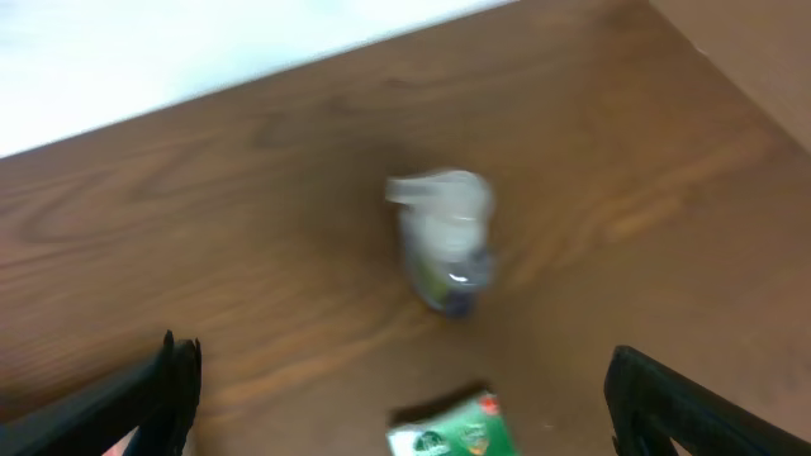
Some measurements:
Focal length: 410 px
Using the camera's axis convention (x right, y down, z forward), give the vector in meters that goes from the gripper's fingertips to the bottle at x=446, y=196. (0.026, -0.052, 0.143)
